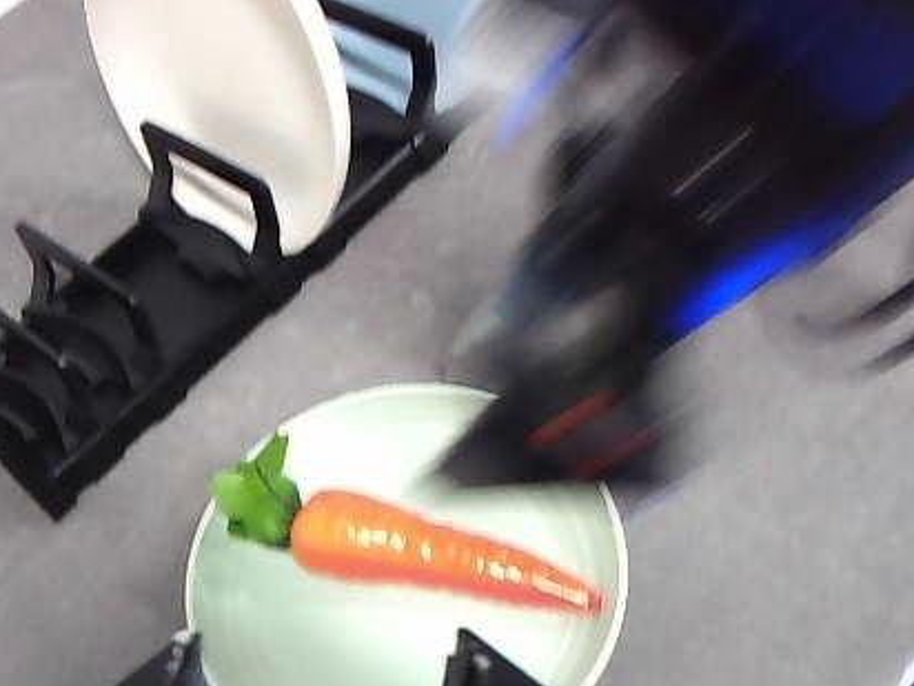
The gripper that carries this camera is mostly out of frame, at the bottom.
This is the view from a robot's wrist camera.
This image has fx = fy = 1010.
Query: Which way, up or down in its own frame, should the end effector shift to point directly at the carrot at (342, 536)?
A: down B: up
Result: A
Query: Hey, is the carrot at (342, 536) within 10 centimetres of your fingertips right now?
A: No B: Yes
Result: A
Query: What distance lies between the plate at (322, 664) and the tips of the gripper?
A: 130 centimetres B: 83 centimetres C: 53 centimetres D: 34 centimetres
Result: D
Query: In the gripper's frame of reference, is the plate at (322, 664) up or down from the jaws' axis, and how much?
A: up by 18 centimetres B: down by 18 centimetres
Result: B
